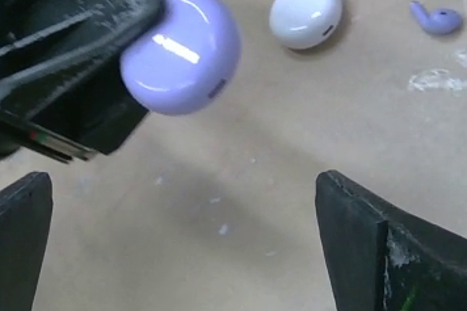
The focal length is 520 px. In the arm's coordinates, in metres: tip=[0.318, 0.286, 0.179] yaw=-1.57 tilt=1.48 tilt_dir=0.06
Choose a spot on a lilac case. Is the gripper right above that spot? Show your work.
Lilac case: at (180, 51)
Spot straight below the gripper: (377, 296)
Offset right in the image ≈ -0.005 m
Offset up in the image ≈ 0.055 m
Image right, in the arm's axes = (cos(yaw), sin(yaw)) = (cos(-1.57), sin(-1.57)) = (0.001, -1.000)
Image up, in the arm's axes = (-sin(yaw), cos(yaw)) = (1.000, 0.001)
Move = offset right * image right + offset up * image up = -0.005 * (0.001, -1.000) + 0.055 * (1.000, 0.001) = (0.055, 0.005) m
Goal = tip + move = (0.318, 0.286) + (0.055, 0.005) = (0.373, 0.291) m
Distance to move = sqrt(0.055^2 + 0.005^2) = 0.055 m
Lined up (within 0.02 m)? 0.055 >= 0.02, so no
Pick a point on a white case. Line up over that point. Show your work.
White case: at (306, 13)
Spot straight below the gripper: (377, 296)
Offset right in the image ≈ -0.001 m
Offset up in the image ≈ 0.175 m
Image right, in the arm's axes = (cos(yaw), sin(yaw)) = (cos(-1.57), sin(-1.57)) = (0.001, -1.000)
Image up, in the arm's axes = (-sin(yaw), cos(yaw)) = (1.000, 0.001)
Move = offset right * image right + offset up * image up = -0.001 * (0.001, -1.000) + 0.175 * (1.000, 0.001) = (0.175, 0.001) m
Goal = tip + move = (0.318, 0.286) + (0.175, 0.001) = (0.493, 0.287) m
Distance to move = sqrt(0.175^2 + 0.001^2) = 0.175 m
Lined up before moving (within 0.02 m)? 0.175 >= 0.02, so no
